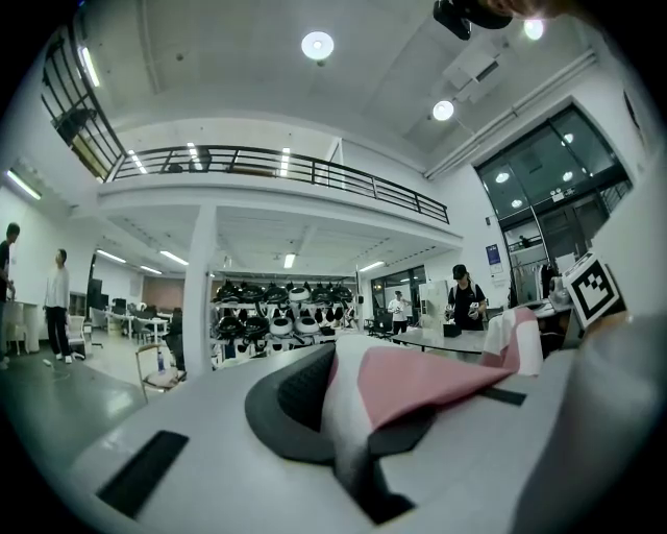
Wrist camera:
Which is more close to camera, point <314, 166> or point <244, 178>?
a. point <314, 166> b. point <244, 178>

b

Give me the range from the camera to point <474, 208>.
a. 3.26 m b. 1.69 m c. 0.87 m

a

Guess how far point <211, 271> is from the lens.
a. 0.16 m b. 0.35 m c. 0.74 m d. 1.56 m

d

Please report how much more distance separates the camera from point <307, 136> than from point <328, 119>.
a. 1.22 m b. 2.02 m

a

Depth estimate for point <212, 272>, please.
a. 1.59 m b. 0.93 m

a

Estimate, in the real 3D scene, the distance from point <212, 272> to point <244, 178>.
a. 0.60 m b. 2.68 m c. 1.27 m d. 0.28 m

c

